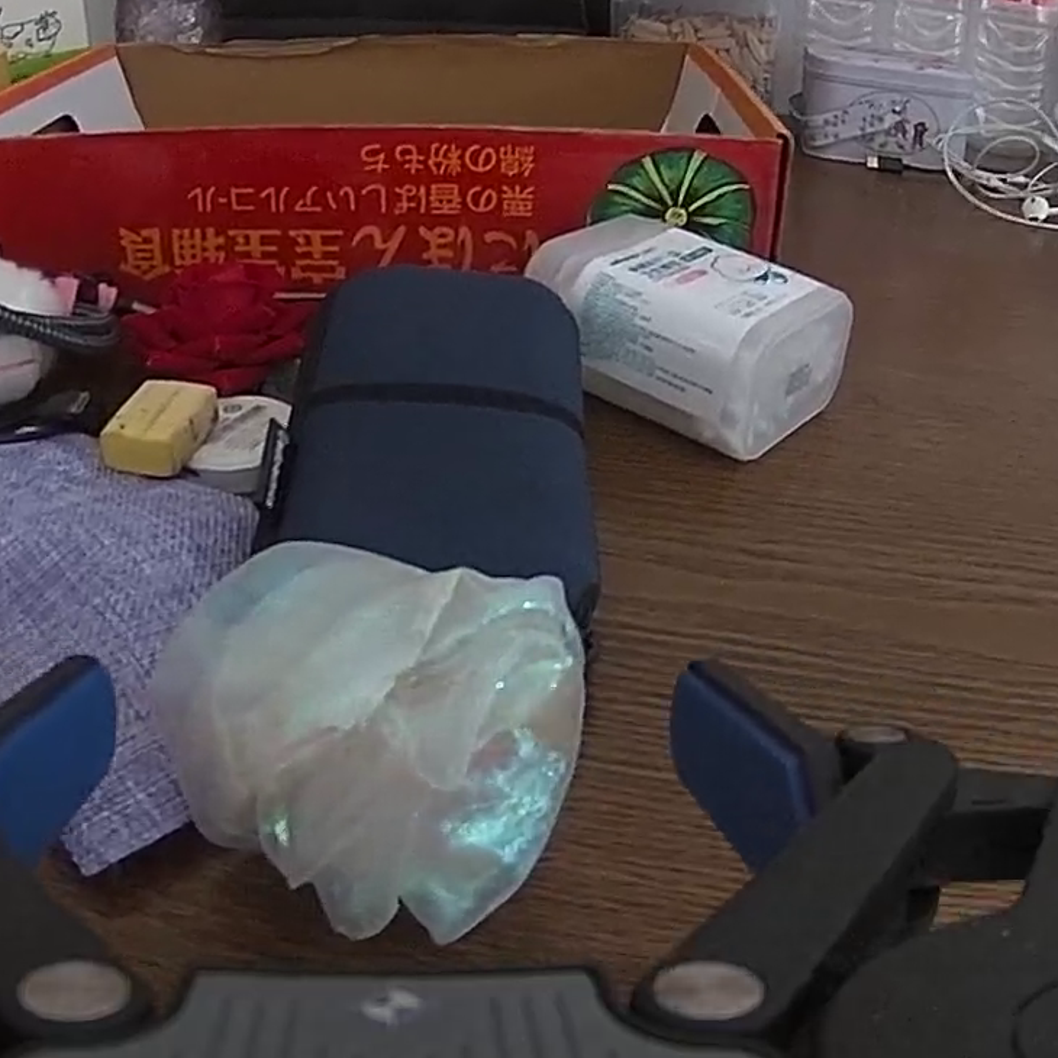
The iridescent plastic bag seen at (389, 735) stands 5.9 centimeters high.
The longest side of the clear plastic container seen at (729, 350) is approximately 10.1 centimeters.
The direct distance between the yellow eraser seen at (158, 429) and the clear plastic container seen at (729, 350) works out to 15.2 centimeters.
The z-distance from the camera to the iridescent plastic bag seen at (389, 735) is 14.2 centimeters.
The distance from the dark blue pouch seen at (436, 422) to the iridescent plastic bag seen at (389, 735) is 11.6 centimeters.
